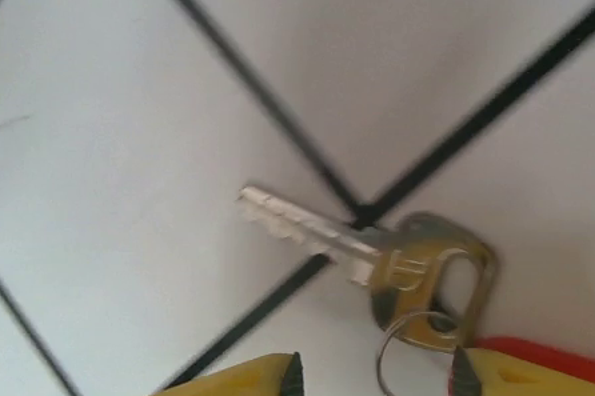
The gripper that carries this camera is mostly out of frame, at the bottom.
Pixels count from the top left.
(1) Which side of the fingers is the key located at (x=363, y=246) on, and how far over (centimetres)? Just the number. Positive means right.
Solution: -0.3
(2) how much up/down does the arm need to go, in the gripper's frame, to face the key located at (x=363, y=246) straight on
(in centimetres) Just the number. Positive means down.
Solution: -1.7
